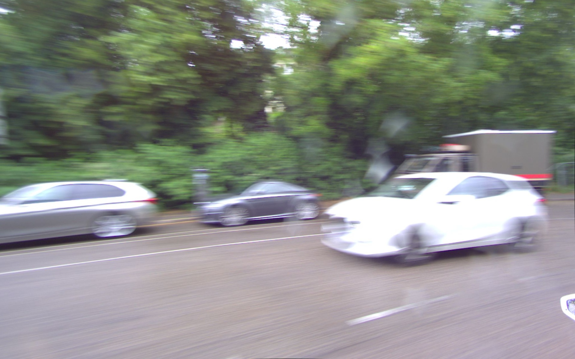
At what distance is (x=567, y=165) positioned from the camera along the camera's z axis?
17346 mm

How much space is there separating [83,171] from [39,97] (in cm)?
374

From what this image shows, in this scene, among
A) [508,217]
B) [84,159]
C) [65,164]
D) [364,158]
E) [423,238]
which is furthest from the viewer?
[364,158]

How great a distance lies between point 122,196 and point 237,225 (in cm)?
311

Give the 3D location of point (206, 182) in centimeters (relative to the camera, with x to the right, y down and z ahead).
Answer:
(-363, 2, 1291)

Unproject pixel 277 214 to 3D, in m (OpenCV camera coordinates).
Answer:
(-0.42, 1.10, 10.25)

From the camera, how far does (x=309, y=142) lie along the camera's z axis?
722 inches

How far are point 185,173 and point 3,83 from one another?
24.1 feet

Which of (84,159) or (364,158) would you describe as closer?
(84,159)

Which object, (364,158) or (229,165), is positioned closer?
(229,165)

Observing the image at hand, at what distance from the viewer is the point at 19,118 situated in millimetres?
10590

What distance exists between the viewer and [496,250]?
5.75m

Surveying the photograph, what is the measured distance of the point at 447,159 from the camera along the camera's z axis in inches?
464

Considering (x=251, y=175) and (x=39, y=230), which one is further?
(x=251, y=175)

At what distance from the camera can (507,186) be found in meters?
6.00

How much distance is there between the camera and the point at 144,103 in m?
12.6

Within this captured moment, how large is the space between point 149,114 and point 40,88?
418 centimetres

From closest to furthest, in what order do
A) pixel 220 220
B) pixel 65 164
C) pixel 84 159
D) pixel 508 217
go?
pixel 508 217, pixel 220 220, pixel 65 164, pixel 84 159

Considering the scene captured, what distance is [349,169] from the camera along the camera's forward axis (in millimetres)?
14878

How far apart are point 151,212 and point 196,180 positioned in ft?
14.8

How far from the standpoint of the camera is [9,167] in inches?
382

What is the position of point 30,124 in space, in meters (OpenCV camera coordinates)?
(-10.05, -2.15, 11.41)

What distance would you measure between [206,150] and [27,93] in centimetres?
708
